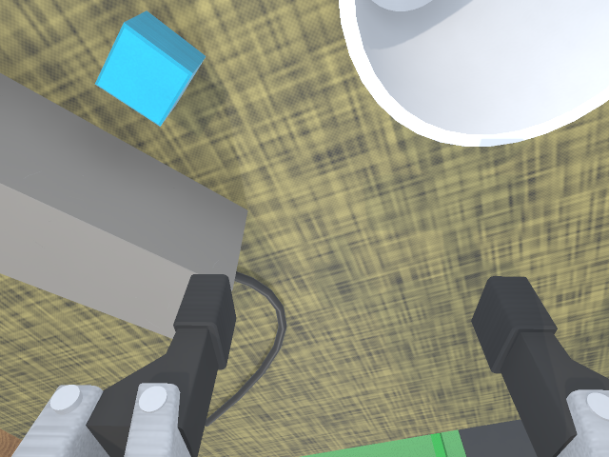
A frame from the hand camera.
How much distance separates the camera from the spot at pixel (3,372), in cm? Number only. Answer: 33.2
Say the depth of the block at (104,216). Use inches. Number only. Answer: 6.3
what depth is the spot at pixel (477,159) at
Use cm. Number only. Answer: 20.7
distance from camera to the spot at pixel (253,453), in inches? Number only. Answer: 17.2
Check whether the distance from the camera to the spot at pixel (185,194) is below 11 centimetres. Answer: No
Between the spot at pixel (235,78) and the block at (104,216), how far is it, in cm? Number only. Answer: 8.6
